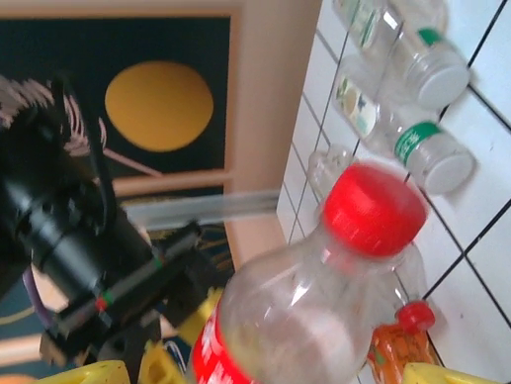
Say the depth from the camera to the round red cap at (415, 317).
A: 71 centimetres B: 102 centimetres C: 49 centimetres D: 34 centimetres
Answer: D
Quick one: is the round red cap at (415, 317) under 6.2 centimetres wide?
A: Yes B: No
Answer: A
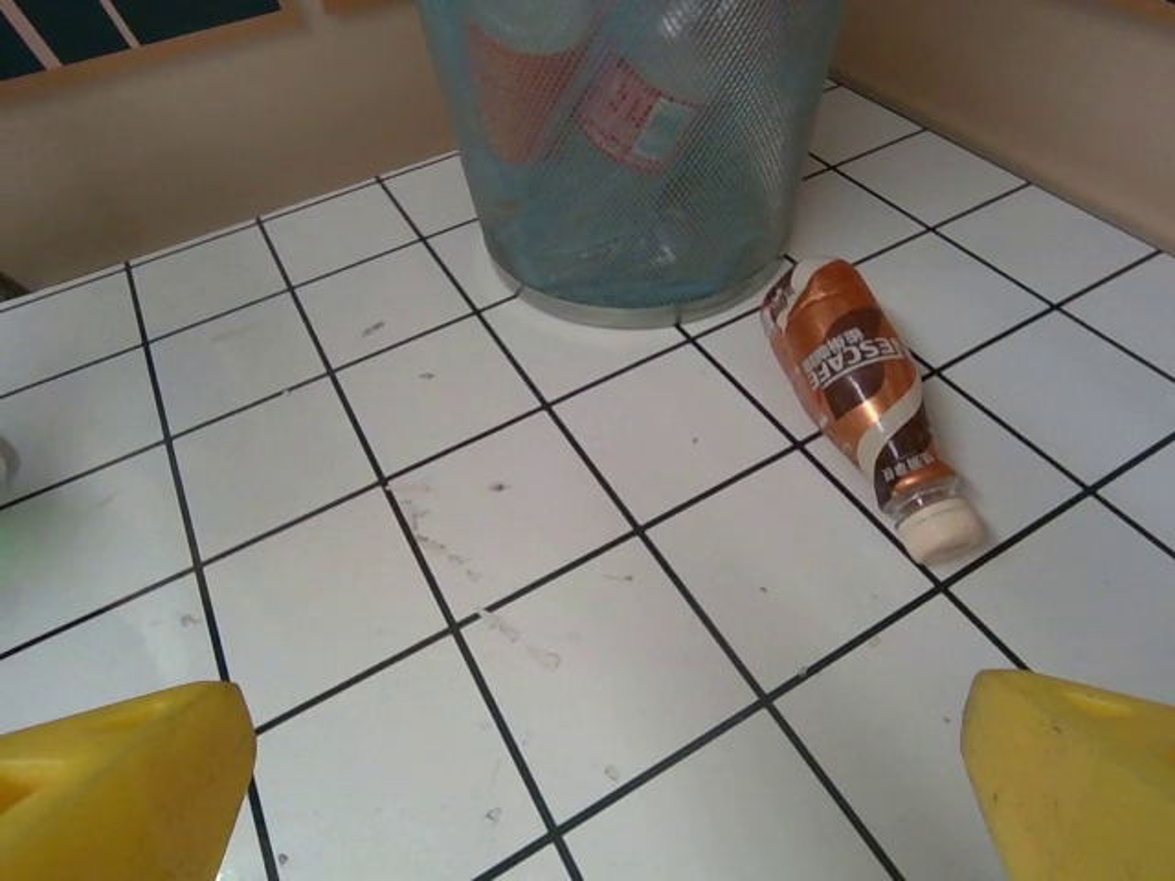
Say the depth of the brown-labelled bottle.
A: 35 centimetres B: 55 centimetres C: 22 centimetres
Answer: A
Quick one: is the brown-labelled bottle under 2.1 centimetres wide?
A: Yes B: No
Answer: B
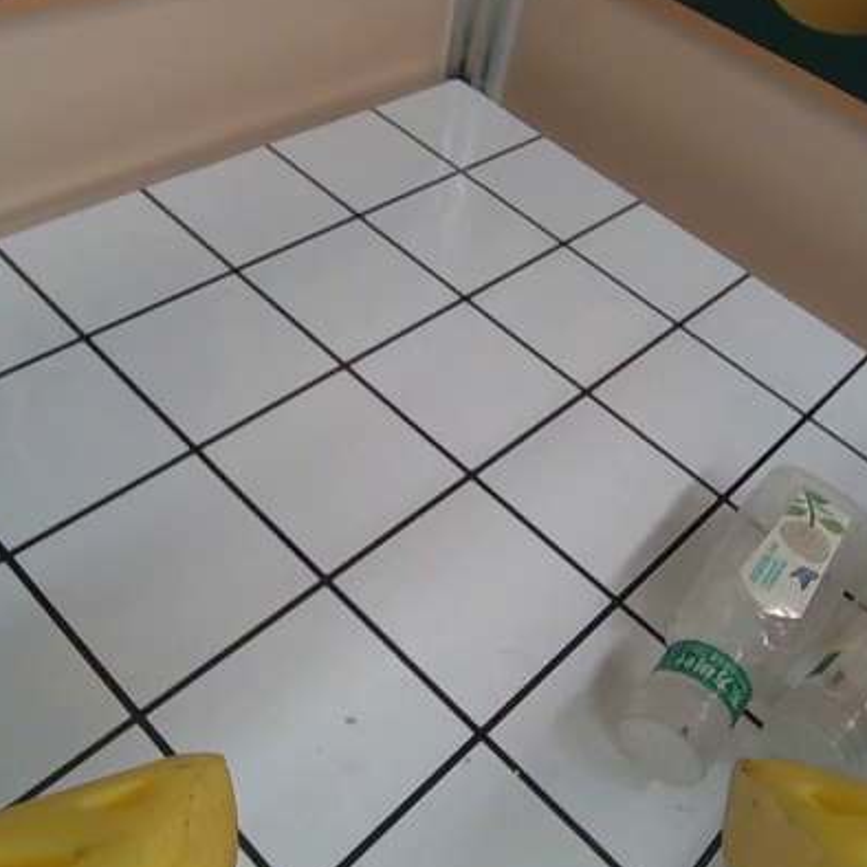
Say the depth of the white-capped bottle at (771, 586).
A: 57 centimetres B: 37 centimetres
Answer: B
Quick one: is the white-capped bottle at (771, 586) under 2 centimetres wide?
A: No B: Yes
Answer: A
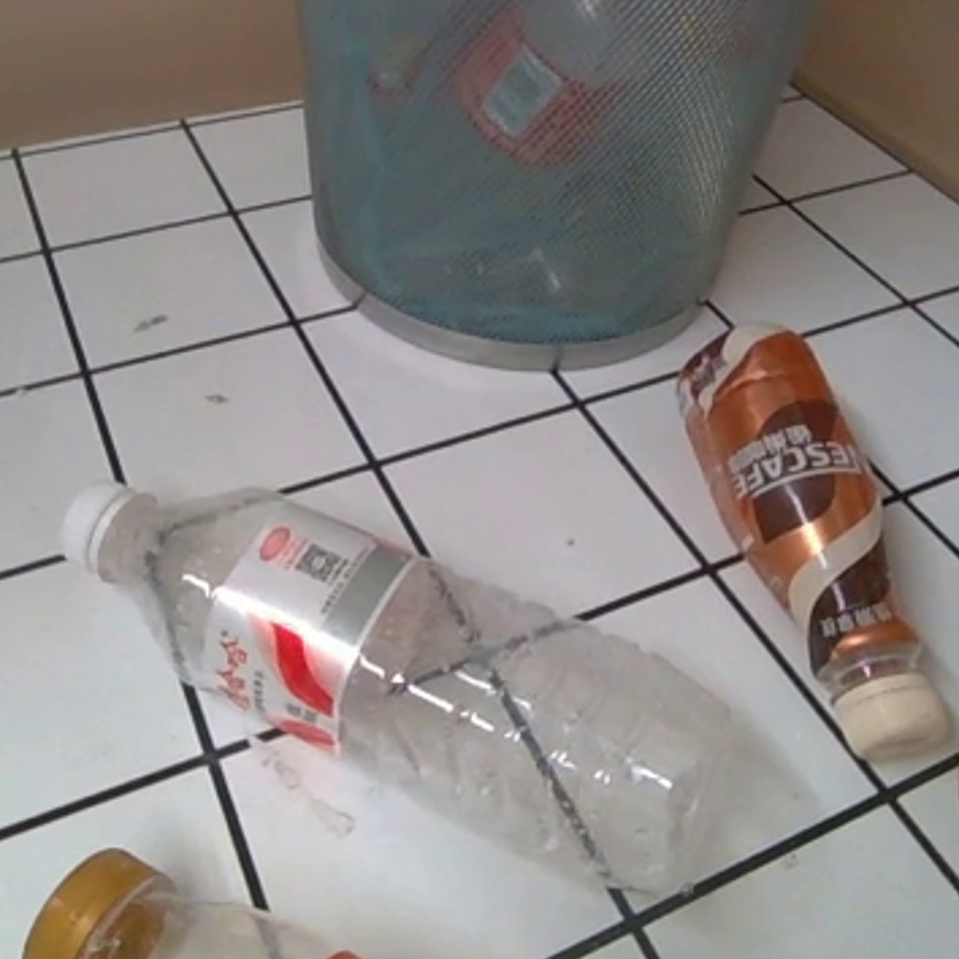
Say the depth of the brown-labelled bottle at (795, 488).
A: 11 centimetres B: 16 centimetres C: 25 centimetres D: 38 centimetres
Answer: D
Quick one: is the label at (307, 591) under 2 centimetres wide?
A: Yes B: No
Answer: B
